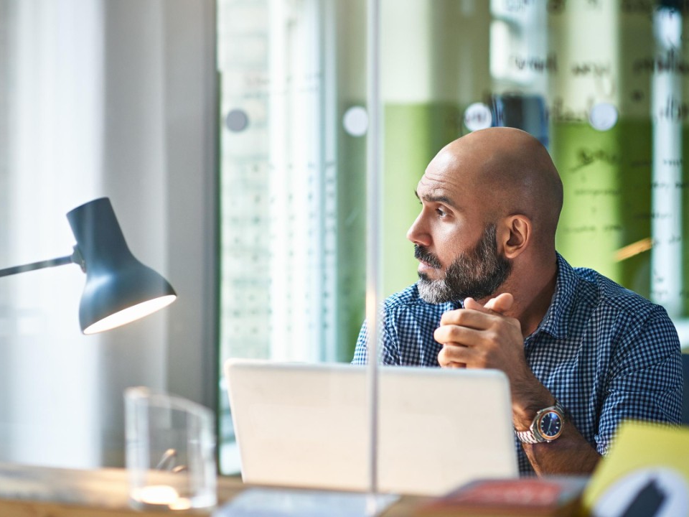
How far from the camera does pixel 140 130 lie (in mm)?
1798

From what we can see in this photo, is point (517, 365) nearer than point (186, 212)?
Yes

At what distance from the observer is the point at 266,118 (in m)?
3.06

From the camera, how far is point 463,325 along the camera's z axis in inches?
52.9

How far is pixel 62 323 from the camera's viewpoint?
1687 mm

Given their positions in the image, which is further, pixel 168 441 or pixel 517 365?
pixel 517 365

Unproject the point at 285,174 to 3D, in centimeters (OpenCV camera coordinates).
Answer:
(-21, -29, 300)

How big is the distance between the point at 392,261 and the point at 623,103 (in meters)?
0.93

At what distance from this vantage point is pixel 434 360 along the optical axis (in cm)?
180

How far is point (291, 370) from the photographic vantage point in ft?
3.45

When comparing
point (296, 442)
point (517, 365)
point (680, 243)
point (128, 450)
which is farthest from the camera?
point (680, 243)

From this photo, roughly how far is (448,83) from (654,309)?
1.58 meters

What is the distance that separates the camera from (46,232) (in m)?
1.67

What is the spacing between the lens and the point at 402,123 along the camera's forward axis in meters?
3.04

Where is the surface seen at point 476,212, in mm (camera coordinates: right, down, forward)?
(274, -96, 1791)

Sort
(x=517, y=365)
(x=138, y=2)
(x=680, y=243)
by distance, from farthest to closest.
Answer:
1. (x=680, y=243)
2. (x=138, y=2)
3. (x=517, y=365)

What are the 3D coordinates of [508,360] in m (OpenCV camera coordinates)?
(0.25, 0.16, 1.33)

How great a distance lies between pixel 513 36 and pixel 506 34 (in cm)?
3

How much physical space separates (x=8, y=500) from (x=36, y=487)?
0.10ft

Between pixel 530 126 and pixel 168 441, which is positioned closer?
pixel 168 441

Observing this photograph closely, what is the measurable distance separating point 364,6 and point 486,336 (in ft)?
6.75

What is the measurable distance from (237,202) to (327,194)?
1.05ft

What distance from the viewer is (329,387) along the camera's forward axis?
1.03 metres
